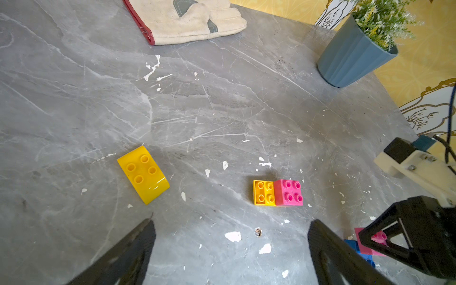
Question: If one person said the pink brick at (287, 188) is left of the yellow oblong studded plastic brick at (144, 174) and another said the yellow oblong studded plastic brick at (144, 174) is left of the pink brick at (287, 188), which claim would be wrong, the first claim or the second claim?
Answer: the first claim

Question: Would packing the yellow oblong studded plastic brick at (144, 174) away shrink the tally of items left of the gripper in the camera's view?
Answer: yes

